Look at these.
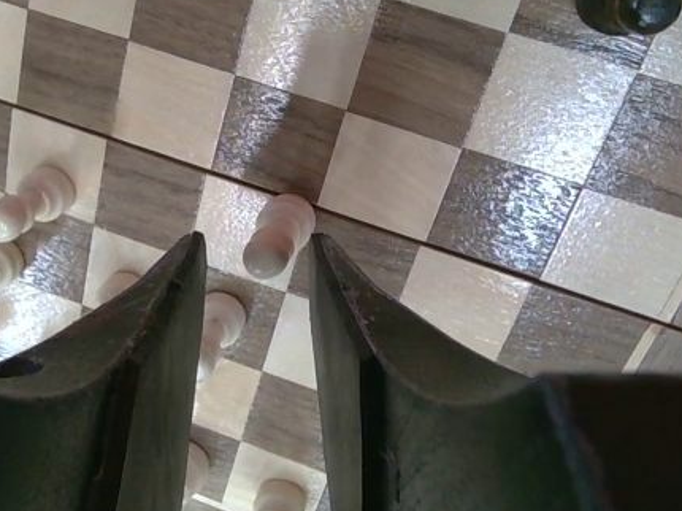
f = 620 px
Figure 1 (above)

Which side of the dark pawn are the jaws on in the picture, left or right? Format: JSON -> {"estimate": "left"}
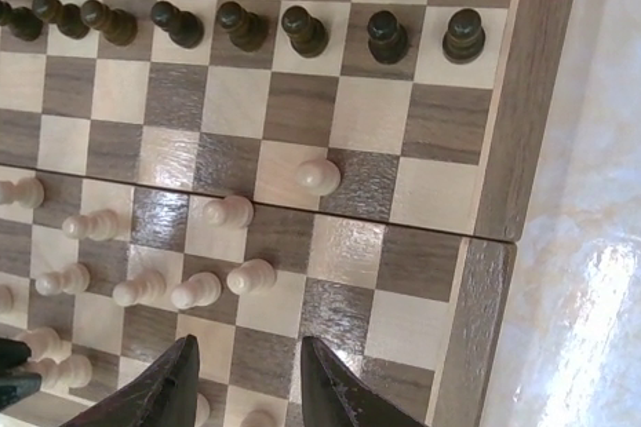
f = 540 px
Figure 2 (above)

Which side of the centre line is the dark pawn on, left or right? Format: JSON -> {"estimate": "left"}
